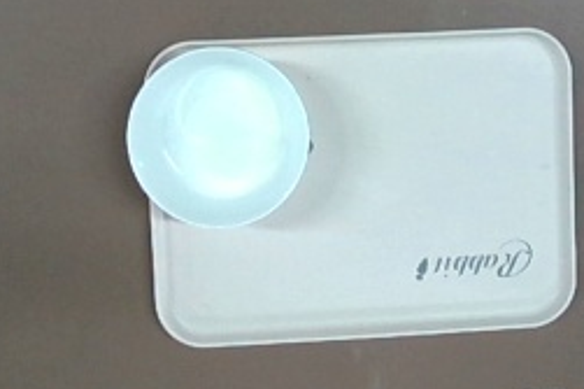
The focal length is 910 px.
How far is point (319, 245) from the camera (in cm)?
65.4
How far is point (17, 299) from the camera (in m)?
0.646
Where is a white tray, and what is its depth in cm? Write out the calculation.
Position in the image: (429, 222)
Edge pixels: (356, 38), (368, 336)
Apparent span = √((368 - 356)² + (336 - 38)²) = 298 px
Actual span ≈ 21.8 cm
Distance from the camera = focal length × actual span / apparent span = 910 × 21.8 / 298 = 66.6 cm
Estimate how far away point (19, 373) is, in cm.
64.9
